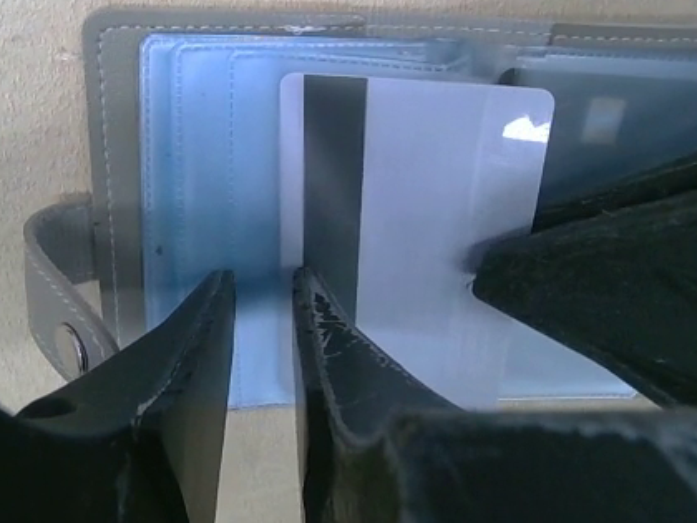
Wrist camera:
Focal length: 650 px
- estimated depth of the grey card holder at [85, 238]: 14.4 cm
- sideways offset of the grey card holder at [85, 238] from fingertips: Left 4.0 cm
